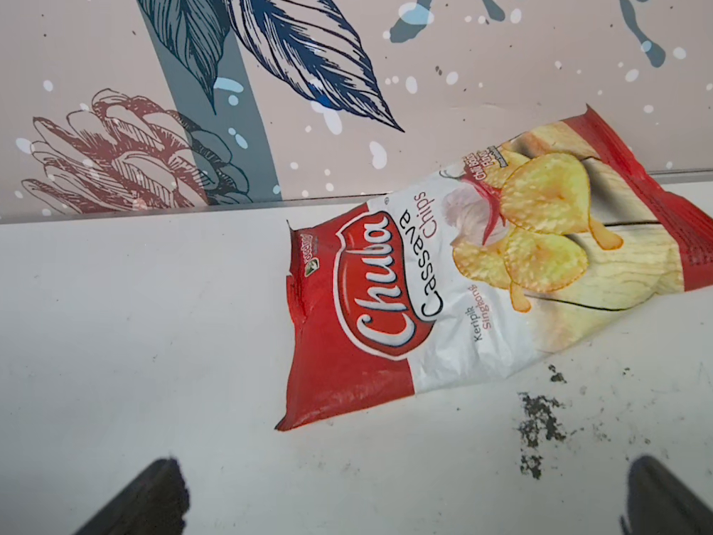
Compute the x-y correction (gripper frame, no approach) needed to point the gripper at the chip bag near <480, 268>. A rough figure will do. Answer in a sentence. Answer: The sideways and vertical offset from the gripper's axis to the chip bag near <480, 268> is 2 in right and 3 in down.
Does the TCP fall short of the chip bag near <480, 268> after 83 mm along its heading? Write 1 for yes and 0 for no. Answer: 1
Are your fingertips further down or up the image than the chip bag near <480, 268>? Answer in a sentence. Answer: In the image, the fingertips appear further down.
